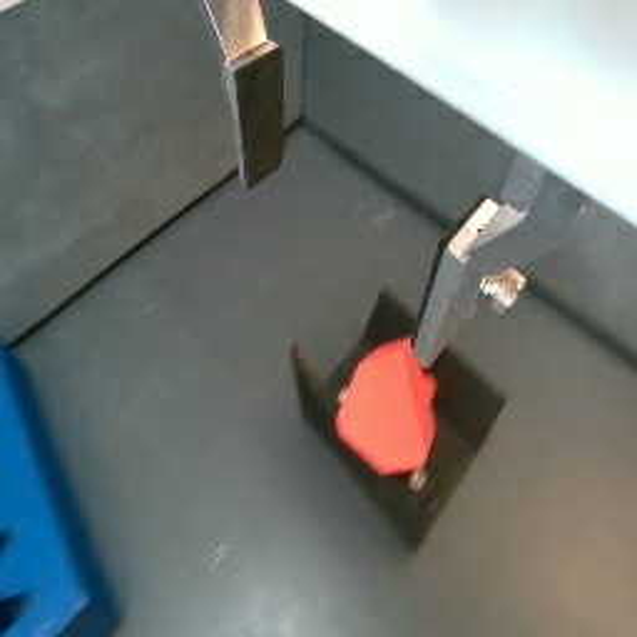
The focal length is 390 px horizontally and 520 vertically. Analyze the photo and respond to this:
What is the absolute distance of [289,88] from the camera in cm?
52.1

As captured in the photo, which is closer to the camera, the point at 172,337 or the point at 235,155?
the point at 172,337

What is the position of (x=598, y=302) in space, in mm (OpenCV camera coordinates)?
(253, -13, 340)

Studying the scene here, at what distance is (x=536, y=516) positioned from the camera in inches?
11.03

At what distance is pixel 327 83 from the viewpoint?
507mm

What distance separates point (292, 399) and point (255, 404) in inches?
1.29

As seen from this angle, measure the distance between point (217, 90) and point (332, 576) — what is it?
0.422m

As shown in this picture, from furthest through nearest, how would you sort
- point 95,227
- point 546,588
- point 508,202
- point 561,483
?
point 95,227, point 561,483, point 546,588, point 508,202

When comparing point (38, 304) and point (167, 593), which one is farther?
point (38, 304)

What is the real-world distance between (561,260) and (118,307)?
0.437 meters

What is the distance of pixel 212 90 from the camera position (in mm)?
473

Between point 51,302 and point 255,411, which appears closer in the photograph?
point 255,411

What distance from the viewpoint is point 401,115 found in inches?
17.56

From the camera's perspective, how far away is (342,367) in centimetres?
34.5

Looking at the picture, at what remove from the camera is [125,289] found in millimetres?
419

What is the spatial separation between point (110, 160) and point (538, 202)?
448 mm

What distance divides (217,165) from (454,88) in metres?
0.444

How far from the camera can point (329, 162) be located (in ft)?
1.618

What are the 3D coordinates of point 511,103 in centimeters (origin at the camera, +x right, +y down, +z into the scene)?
(3.5, -2.8, 6.7)

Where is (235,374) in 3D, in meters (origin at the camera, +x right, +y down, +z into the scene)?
(-0.069, 0.037, 0.357)

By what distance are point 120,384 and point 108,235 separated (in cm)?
13.9

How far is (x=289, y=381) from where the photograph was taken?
0.350 metres

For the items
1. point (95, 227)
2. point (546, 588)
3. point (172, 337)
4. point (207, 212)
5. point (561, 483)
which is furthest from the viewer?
point (207, 212)
